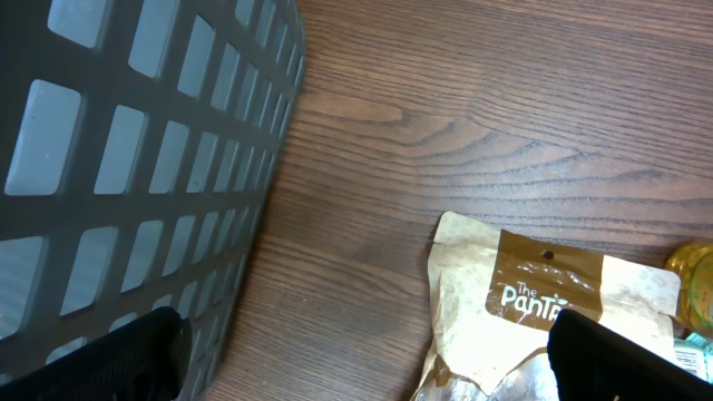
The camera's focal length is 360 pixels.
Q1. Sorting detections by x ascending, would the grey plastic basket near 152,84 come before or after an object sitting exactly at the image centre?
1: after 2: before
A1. 2

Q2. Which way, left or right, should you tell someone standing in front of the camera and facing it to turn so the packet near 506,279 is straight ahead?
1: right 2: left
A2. 2

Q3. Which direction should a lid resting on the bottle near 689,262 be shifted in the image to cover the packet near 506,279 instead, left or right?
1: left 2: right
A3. 1

